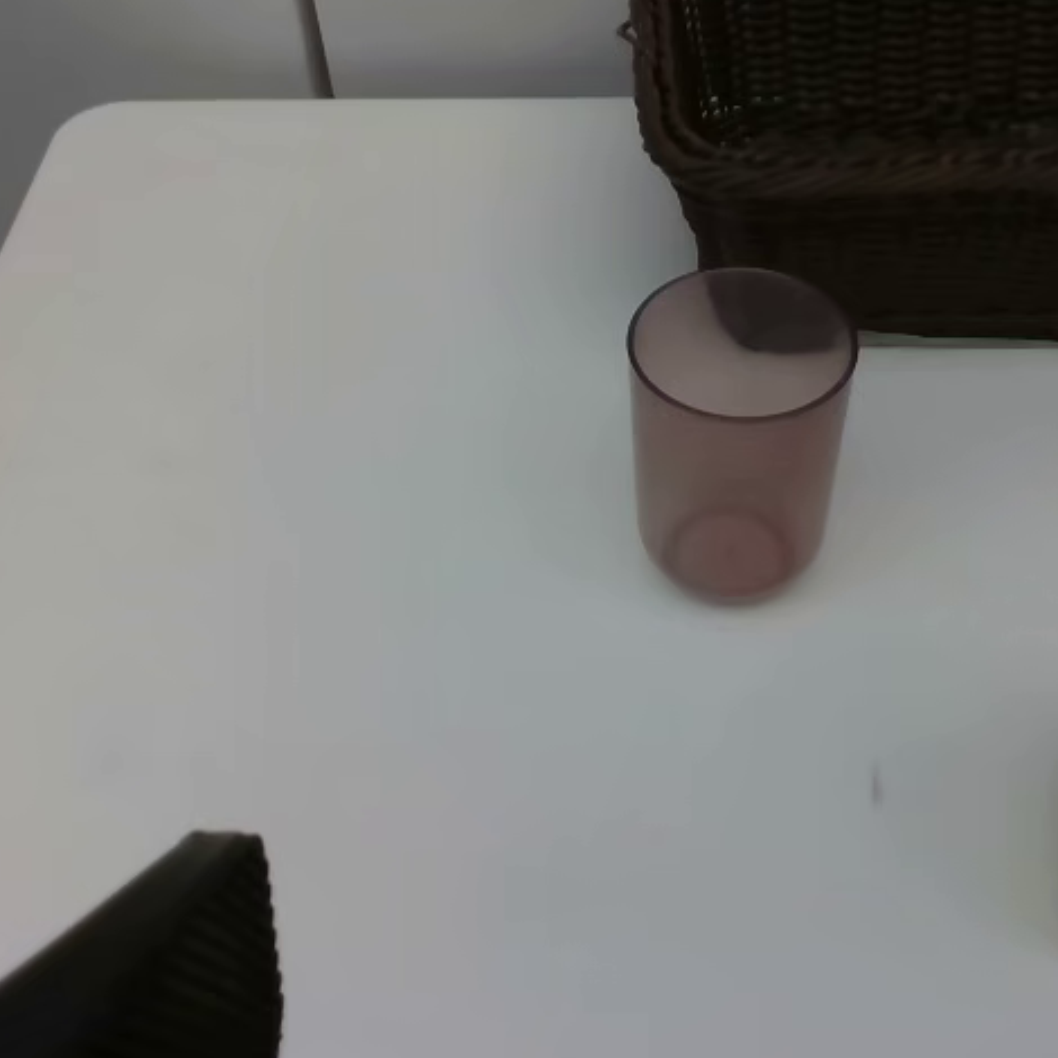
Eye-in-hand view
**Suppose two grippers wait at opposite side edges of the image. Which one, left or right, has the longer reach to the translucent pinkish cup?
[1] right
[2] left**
2

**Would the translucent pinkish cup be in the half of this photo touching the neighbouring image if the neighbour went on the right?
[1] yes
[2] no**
1

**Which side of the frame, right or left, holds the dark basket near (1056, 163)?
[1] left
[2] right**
2

